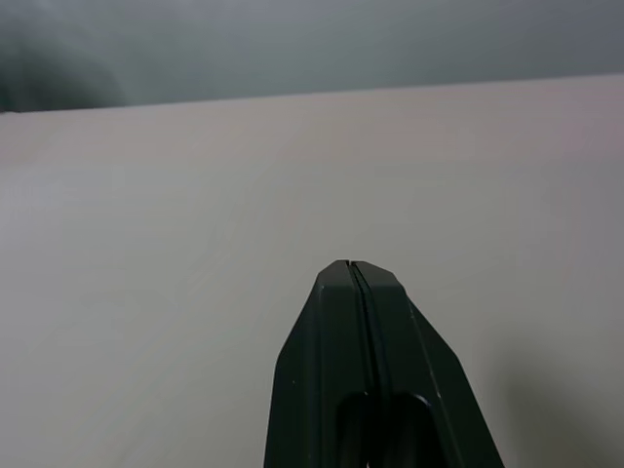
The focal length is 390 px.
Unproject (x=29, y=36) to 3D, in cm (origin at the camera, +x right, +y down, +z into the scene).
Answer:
(-67.5, -48.1, 92.7)

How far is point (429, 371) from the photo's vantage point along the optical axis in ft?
0.204

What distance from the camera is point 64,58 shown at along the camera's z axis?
0.939m

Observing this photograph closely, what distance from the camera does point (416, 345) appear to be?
0.065 m

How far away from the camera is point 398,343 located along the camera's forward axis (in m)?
0.064

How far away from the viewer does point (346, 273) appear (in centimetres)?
8.0

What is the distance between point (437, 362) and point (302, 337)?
0.90 inches

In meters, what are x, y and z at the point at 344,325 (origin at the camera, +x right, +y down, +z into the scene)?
(0.006, 0.016, 0.066)

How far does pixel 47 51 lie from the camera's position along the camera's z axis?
0.939 m

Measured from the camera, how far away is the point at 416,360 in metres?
0.063

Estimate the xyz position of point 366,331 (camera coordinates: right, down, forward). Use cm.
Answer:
(1.0, 1.7, 6.6)

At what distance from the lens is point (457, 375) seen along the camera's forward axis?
0.062 metres

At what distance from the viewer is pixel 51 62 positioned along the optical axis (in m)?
0.954

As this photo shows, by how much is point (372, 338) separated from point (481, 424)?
20 mm

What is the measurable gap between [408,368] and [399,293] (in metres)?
0.015
